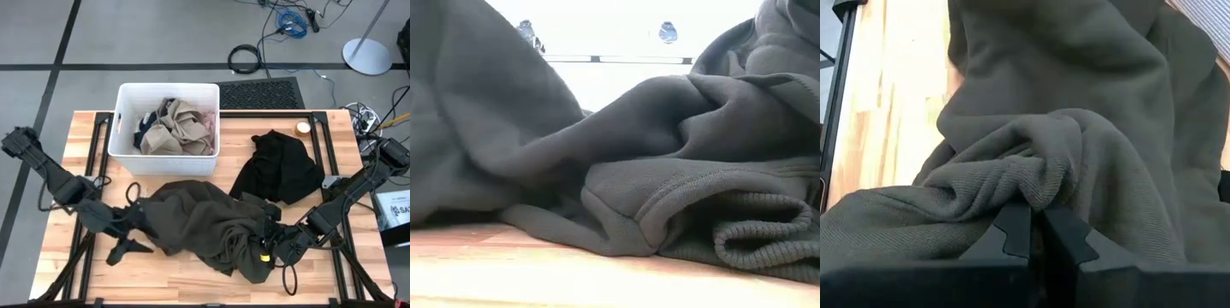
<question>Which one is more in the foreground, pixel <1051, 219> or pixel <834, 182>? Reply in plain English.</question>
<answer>Between pixel <834, 182> and pixel <1051, 219>, the nearer to the camera turns out to be pixel <1051, 219>.</answer>
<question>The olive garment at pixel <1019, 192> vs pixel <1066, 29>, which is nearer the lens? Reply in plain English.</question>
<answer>In the comparison between the olive garment at pixel <1019, 192> and pixel <1066, 29>, the closer to the camera is the olive garment at pixel <1019, 192>.</answer>
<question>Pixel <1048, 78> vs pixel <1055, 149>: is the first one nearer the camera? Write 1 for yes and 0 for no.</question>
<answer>0</answer>
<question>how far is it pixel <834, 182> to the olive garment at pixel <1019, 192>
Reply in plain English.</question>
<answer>The 3D distance between pixel <834, 182> and the olive garment at pixel <1019, 192> comes to 270 mm.</answer>
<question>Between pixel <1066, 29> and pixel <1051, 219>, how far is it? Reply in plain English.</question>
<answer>A straight line from pixel <1051, 219> to pixel <1066, 29> would be 161 mm long.</answer>
